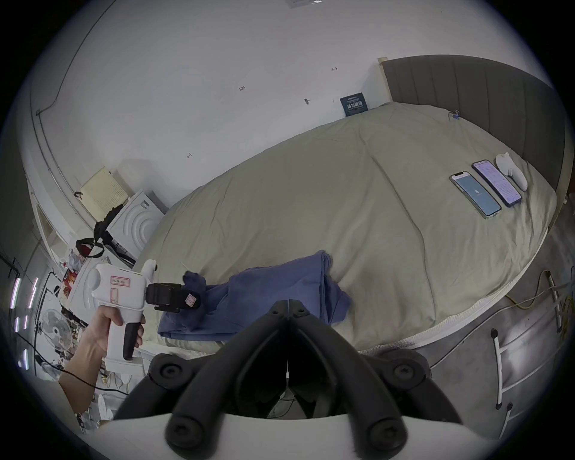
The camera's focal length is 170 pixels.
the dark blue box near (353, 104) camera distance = 36.7 inches
